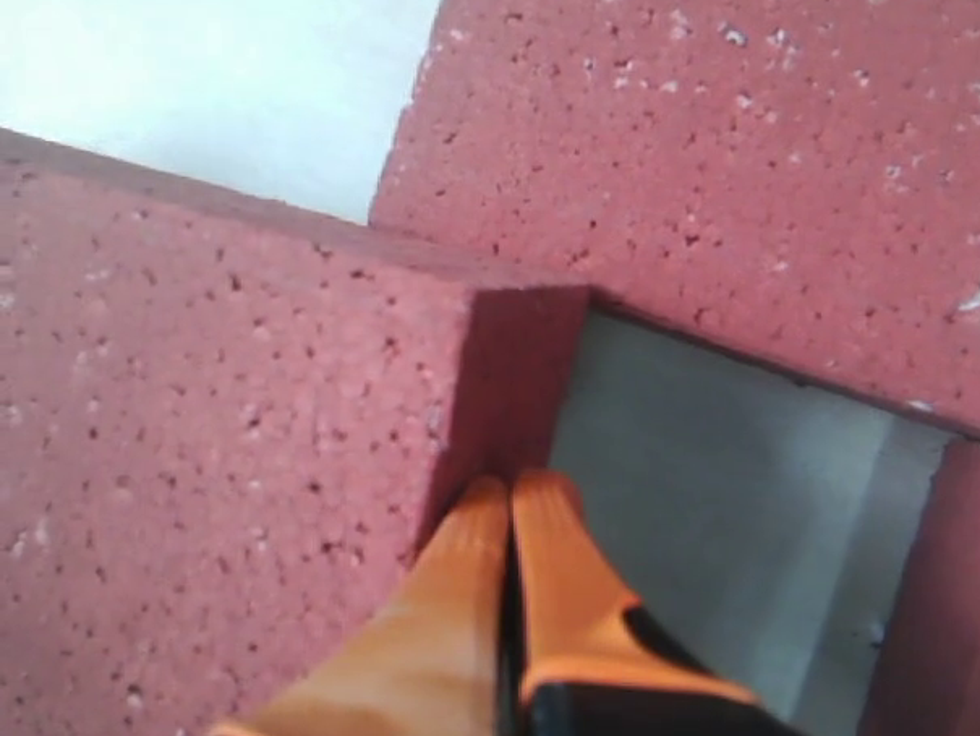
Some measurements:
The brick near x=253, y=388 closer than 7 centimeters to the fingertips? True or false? True
